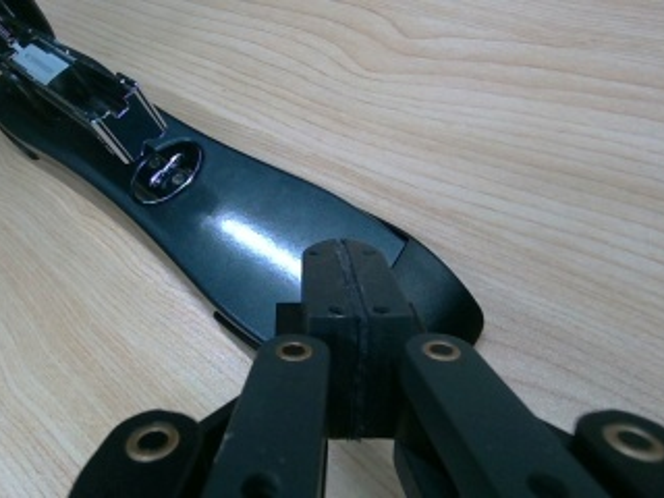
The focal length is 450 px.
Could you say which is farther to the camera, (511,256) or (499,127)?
(499,127)

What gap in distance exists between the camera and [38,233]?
0.167 metres

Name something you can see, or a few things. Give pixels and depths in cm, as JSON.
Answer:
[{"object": "tabletop", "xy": [534, 133], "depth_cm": 15.1}]

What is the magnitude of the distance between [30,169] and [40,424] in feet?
0.388

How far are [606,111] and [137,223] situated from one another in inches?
6.18

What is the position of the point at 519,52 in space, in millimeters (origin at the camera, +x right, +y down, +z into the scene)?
(70, -73, 173)

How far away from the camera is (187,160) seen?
0.487 feet

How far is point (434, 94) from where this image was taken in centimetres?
16.9

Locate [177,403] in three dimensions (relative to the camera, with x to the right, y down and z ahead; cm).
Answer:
(-4.3, 4.3, 12.2)

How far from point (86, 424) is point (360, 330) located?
9.6cm

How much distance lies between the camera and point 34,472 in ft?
0.388

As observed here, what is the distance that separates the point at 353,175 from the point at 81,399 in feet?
0.363

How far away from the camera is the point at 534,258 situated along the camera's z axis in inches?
5.05

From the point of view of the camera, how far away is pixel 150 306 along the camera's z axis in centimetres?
14.1

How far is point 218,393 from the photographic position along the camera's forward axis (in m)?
0.121

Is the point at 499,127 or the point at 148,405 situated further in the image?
the point at 499,127

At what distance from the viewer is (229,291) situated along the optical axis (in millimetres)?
122

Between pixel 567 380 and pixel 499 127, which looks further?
pixel 499 127
